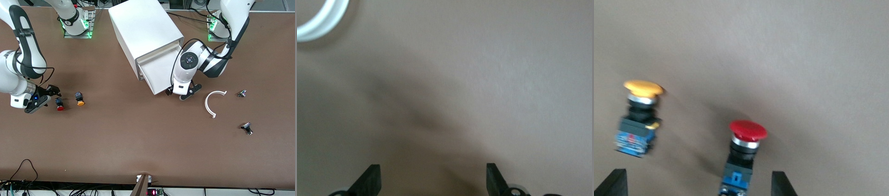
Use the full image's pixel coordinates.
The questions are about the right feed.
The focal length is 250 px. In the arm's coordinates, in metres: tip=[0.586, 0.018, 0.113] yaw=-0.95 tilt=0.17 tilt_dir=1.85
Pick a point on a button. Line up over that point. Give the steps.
Button: at (742, 156)
Going straight down, the gripper lands at: (724, 133)
Offset right in the image ≈ 0.022 m
Offset up in the image ≈ -0.016 m
Image right, in the arm's axes = (cos(yaw), sin(yaw)) = (cos(-0.95), sin(-0.95)) = (0.582, -0.813)
Image up, in the arm's axes = (-sin(yaw), cos(yaw)) = (0.813, 0.582)
Move = offset right * image right + offset up * image up = 0.022 * (0.582, -0.813) + (-0.016) * (0.813, 0.582) = (0.000, -0.027) m
Target = tip + move = (0.586, 0.018) + (0.000, -0.027) = (0.586, -0.009) m
Distance to move = sqrt(0.000^2 + (-0.027)^2) = 0.027 m
Lined up to begin with (within 0.02 m)? 0.027 >= 0.02, so no
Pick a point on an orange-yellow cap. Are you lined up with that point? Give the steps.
Orange-yellow cap: at (642, 88)
Going straight down, the gripper lands at: (724, 133)
Offset right in the image ≈ -0.083 m
Offset up in the image ≈ 0.054 m
Image right, in the arm's axes = (cos(yaw), sin(yaw)) = (cos(-0.95), sin(-0.95)) = (0.582, -0.813)
Image up, in the arm's axes = (-sin(yaw), cos(yaw)) = (0.813, 0.582)
Move = offset right * image right + offset up * image up = -0.083 * (0.582, -0.813) + 0.054 * (0.813, 0.582) = (-0.004, 0.099) m
Target = tip + move = (0.586, 0.018) + (-0.004, 0.099) = (0.582, 0.117) m
Distance to move = sqrt((-0.004)^2 + 0.099^2) = 0.099 m
Lined up (within 0.02 m)? 0.099 >= 0.02, so no
